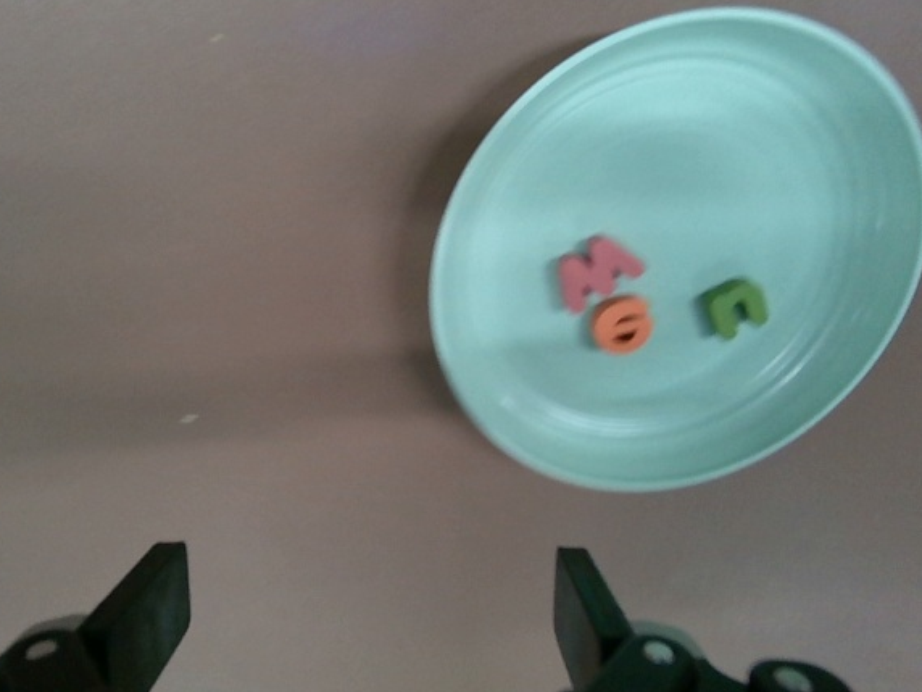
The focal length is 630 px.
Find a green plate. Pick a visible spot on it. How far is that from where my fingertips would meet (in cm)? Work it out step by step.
Where the fingertips would meet: pixel (377, 560), depth ~ 16.4 cm
Green plate: pixel (727, 141), depth ~ 24.5 cm
Forward = object depth - fingertip depth = 24.5 - 16.4 = 8.1 cm
Right of the fingertips ~ 13.3 cm
Down from the fingertips ~ -13.6 cm
Distance = sqrt(forward**2 + right**2 + down**2) = sqrt(8.1**2 + 13.3**2 + (-13.6)**2) = 20.7 cm
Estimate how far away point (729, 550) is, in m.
0.339
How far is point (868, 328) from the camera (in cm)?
26.5
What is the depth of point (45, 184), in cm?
24.2
